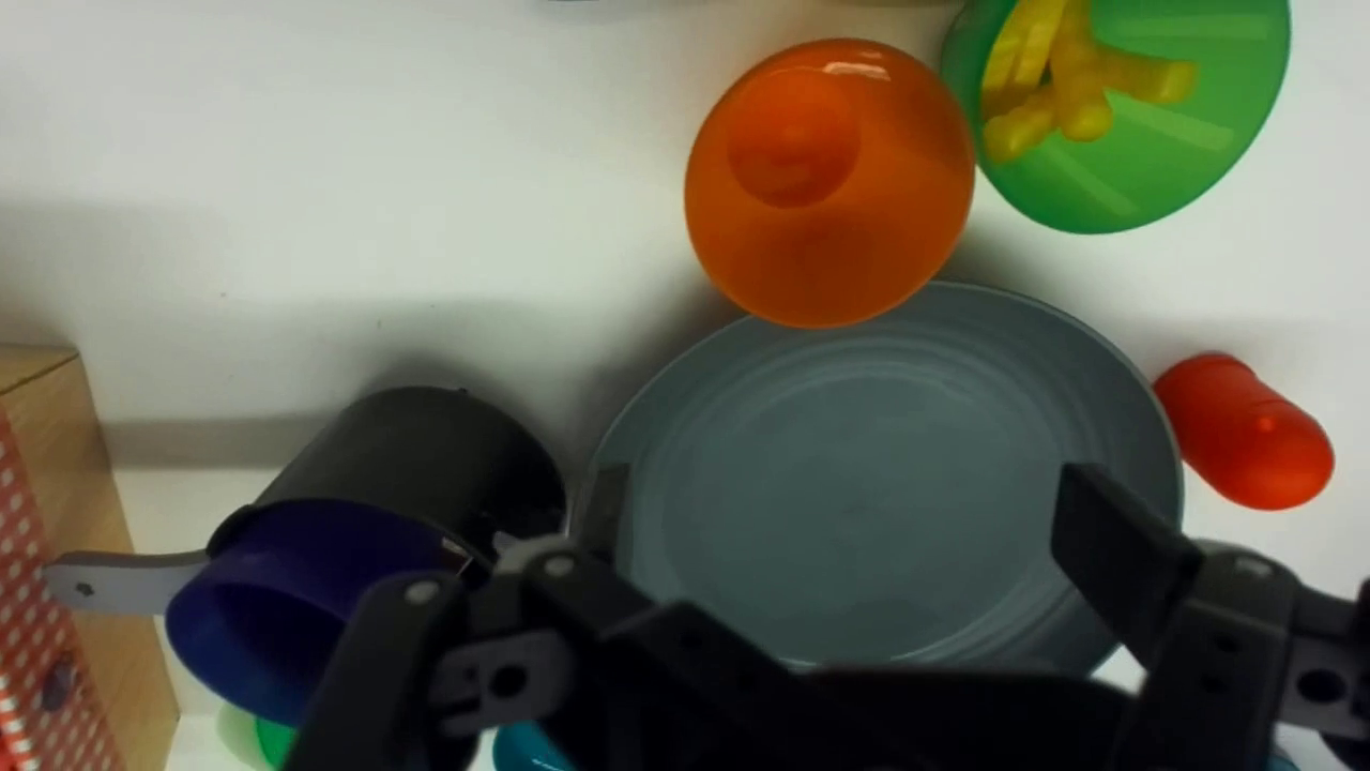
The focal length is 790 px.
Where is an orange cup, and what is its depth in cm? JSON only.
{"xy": [830, 172], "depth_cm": 28.5}
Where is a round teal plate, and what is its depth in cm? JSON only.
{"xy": [843, 456], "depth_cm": 34.3}
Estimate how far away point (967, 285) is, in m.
0.269
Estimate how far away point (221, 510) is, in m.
0.359
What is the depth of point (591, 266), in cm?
30.5
